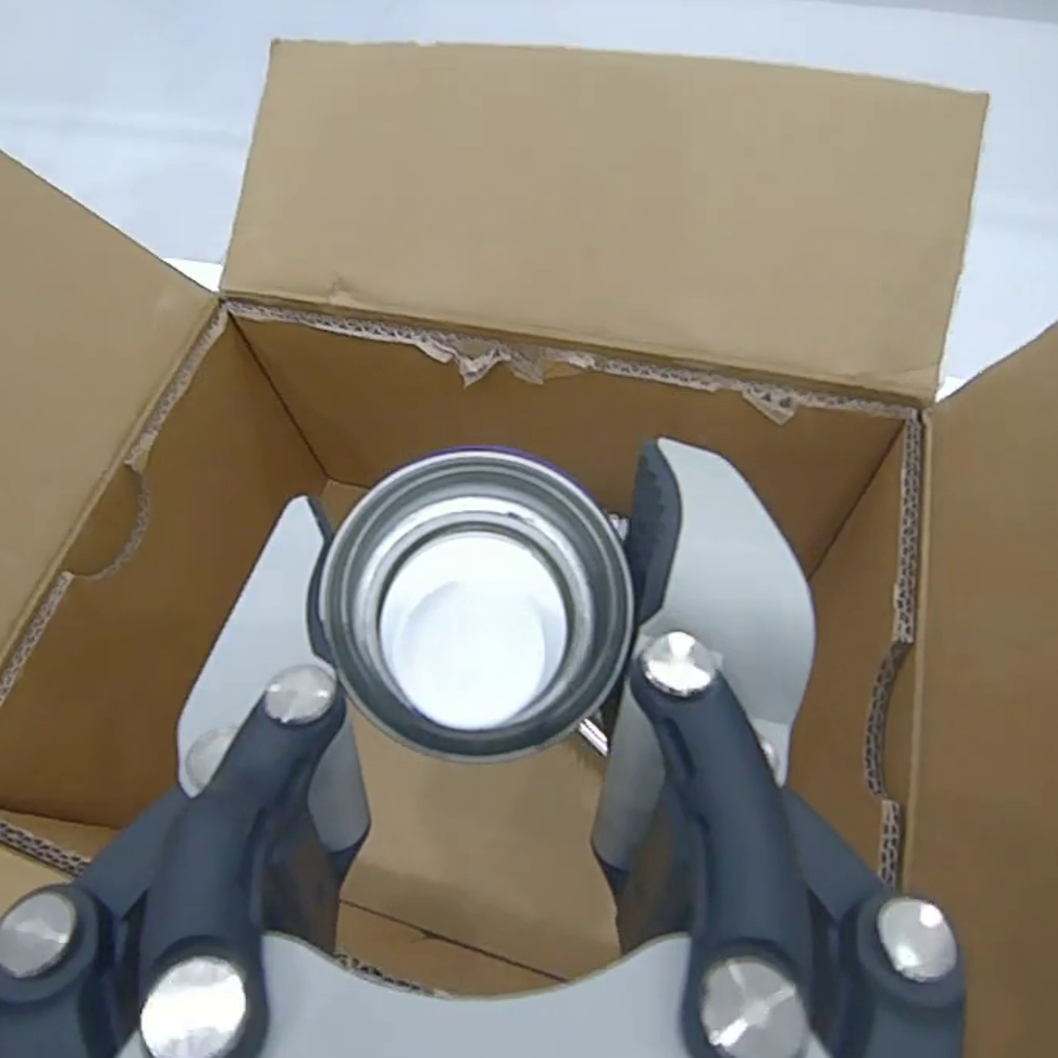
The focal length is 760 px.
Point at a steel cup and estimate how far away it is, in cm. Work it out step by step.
Location: (453, 646)
Edge pixels: (408, 466), (547, 744)
Span in pixels = sqrt((547 - 408)**2 + (744 - 466)**2) = 311 px
True span ~ 4.0 cm
Depth = focal length * true span / span in pixels = 760 * 4.0 / 311 = 9.8 cm
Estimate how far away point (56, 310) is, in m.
0.291
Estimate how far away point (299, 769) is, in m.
0.079
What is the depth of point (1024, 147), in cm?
141.7
